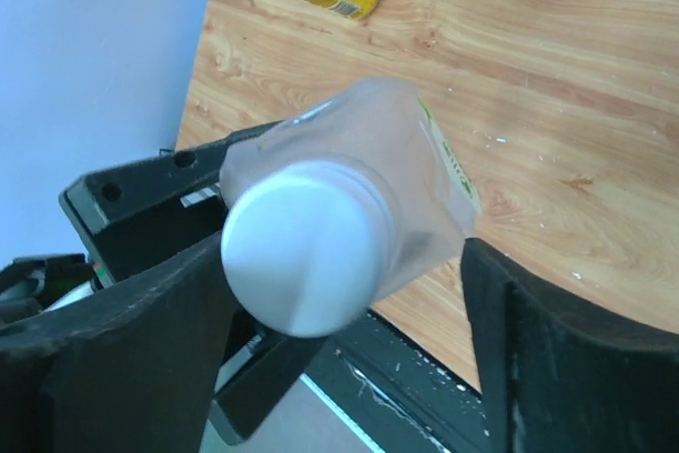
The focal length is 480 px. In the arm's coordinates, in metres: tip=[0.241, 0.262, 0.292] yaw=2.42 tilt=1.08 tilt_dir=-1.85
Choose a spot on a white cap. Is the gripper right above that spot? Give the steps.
White cap: at (307, 248)
Where the gripper would land: (590, 219)
Offset right in the picture: about 0.022 m (as if seen from straight overhead; perspective puts the point's pixel left of the landing spot)
Offset up in the picture: about 0.002 m
Picture right, in the arm's axes = (cos(yaw), sin(yaw)) = (cos(2.42), sin(2.42)) = (-0.751, 0.661)
Picture up, in the arm's axes = (-sin(yaw), cos(yaw)) = (-0.661, -0.751)
Move = offset right * picture right + offset up * picture up = 0.022 * (-0.751, 0.661) + 0.002 * (-0.661, -0.751) = (-0.018, 0.013) m
Target = tip + move = (0.241, 0.262) + (-0.018, 0.013) = (0.223, 0.275) m
Length of the move = sqrt((-0.018)^2 + 0.013^2) = 0.022 m
Lined up (within 0.02 m)? 0.022 >= 0.02, so no
